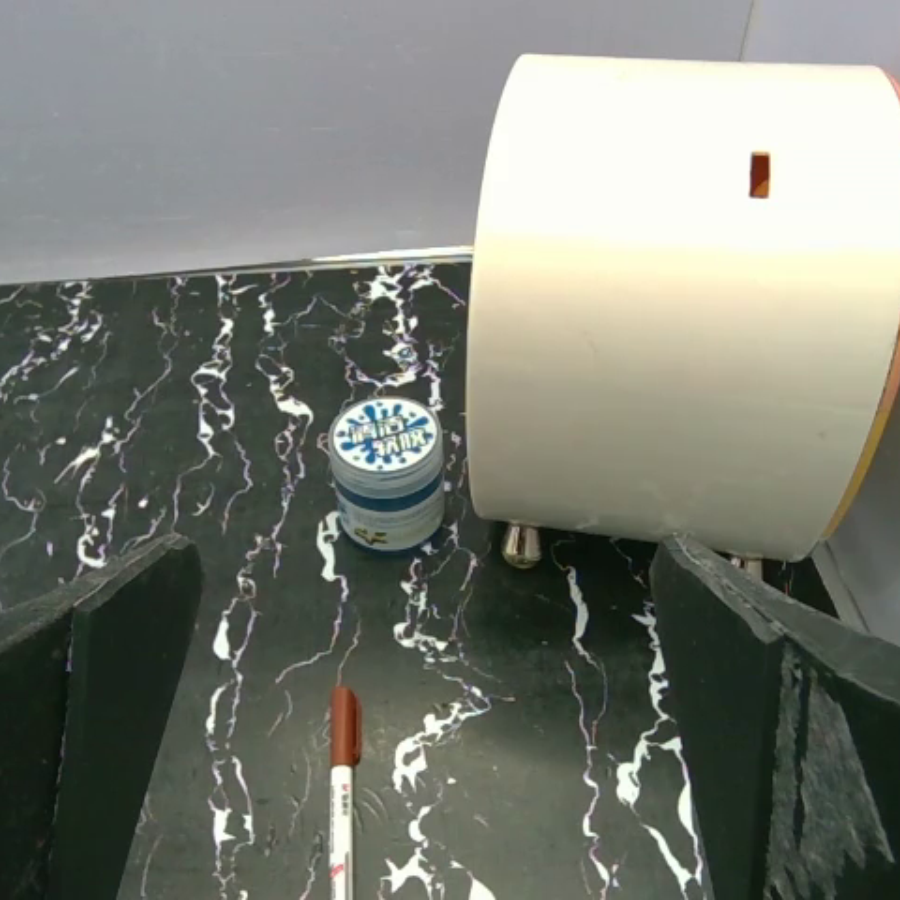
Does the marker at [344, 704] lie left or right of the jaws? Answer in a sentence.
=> To reach the marker at [344, 704], the hand has to go left.
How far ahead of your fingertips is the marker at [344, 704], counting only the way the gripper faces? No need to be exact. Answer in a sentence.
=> The forward offset of the marker at [344, 704] from the gripper's fingertips along the gripper's pointing direction is 87 mm.
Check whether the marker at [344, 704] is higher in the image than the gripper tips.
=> No.
